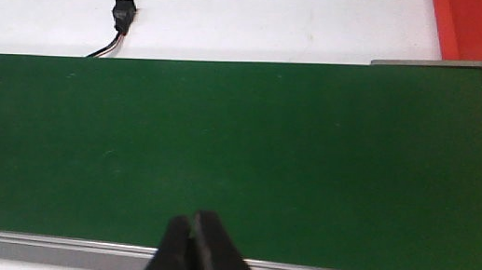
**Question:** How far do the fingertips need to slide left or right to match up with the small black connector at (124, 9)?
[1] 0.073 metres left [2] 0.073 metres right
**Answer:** 1

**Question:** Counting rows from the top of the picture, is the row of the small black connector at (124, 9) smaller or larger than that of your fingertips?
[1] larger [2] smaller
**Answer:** 2

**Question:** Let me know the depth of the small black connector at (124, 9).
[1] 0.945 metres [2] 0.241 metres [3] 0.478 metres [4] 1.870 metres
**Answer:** 3

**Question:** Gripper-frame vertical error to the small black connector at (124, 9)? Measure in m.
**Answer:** 0.016 metres up

